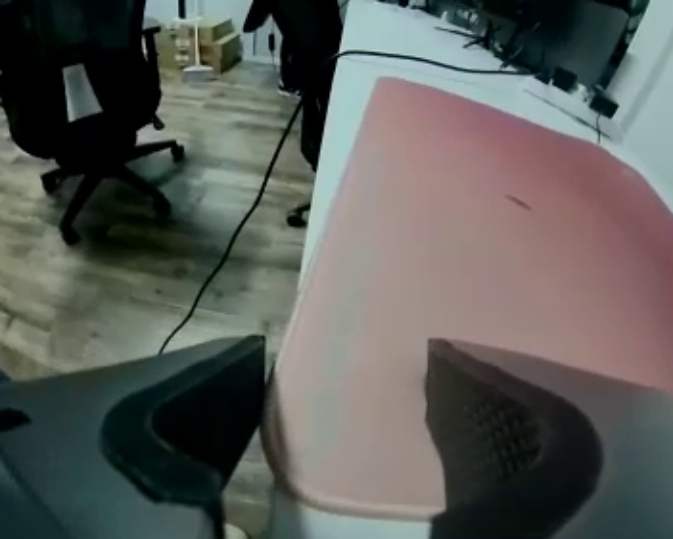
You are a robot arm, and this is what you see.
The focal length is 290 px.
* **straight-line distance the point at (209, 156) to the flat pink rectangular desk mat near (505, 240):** 1446 mm
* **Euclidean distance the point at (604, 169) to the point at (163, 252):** 1182 mm
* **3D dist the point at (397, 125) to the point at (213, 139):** 1465 mm
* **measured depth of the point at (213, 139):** 1376 mm
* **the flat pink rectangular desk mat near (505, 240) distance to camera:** 157 mm
